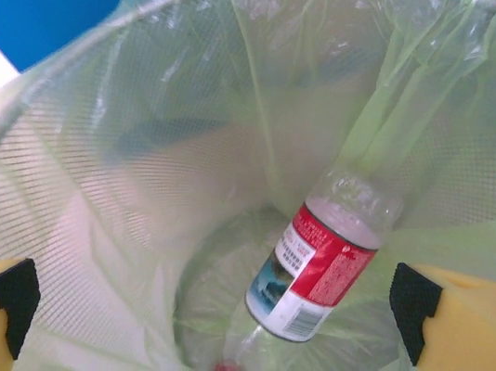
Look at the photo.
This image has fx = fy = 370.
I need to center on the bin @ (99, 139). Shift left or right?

left

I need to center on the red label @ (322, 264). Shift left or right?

right

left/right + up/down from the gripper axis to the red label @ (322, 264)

right by 0.073 meters, then down by 0.106 meters

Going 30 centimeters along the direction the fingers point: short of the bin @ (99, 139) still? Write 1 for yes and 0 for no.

0

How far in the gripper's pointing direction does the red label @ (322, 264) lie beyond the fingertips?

0.113 meters

